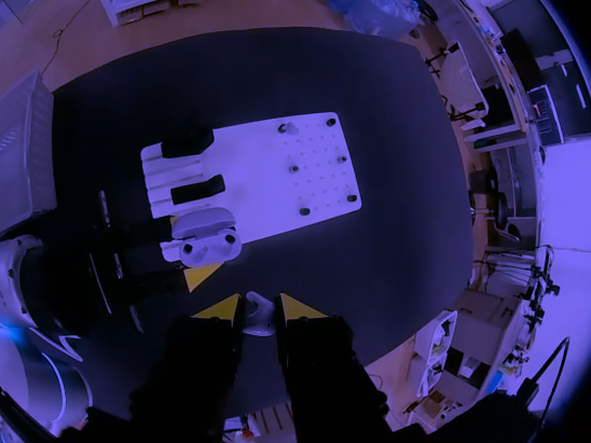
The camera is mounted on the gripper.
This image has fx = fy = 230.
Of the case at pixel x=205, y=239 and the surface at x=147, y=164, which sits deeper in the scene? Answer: The surface at x=147, y=164
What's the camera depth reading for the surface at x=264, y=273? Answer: Roughly 30.9 centimetres
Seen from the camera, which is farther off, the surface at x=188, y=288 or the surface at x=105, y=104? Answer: The surface at x=105, y=104
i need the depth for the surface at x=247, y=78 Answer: Roughly 28.8 centimetres
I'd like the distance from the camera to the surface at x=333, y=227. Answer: Roughly 34.0 centimetres
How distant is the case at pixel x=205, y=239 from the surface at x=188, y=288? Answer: Roughly 4.5 centimetres
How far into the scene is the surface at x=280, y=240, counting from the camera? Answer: Roughly 31.4 centimetres
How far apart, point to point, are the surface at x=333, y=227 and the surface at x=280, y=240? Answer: Roughly 8.2 centimetres
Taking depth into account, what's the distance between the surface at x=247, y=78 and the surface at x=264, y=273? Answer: Roughly 29.1 centimetres
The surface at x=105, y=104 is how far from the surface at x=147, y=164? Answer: Roughly 13.9 centimetres
